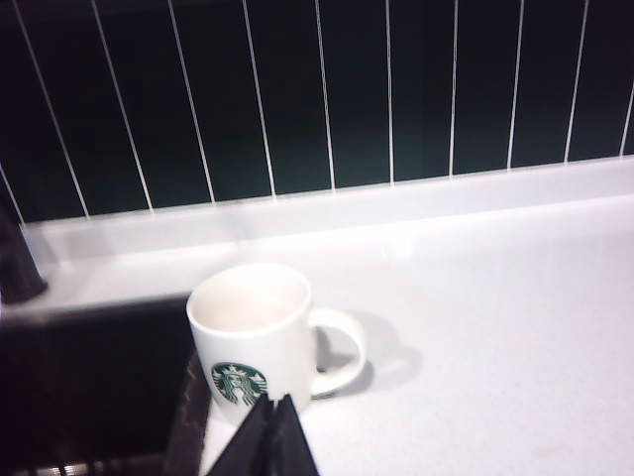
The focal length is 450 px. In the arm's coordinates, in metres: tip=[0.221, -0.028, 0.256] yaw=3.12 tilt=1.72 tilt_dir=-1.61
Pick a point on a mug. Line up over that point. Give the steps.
Mug: at (253, 342)
Spot straight below the gripper: below the image
Offset right in the image ~ -0.046 m
Offset up in the image ~ 0.160 m
Image right, in the arm's axes = (cos(yaw), sin(yaw)) = (cos(3.12), sin(3.12)) = (-1.000, 0.022)
Image up, in the arm's axes = (-sin(yaw), cos(yaw)) = (-0.022, -1.000)
Move = offset right * image right + offset up * image up = -0.046 * (-1.000, 0.022) + 0.160 * (-0.022, -1.000) = (0.042, -0.161) m
New position = tip + move = (0.221, -0.028) + (0.042, -0.161) = (0.263, -0.189) m
Distance to move = sqrt(0.042**2 + (-0.161)**2) = 0.166 m
Lined up already (within 0.02 m)? 0.166 >= 0.02, so no
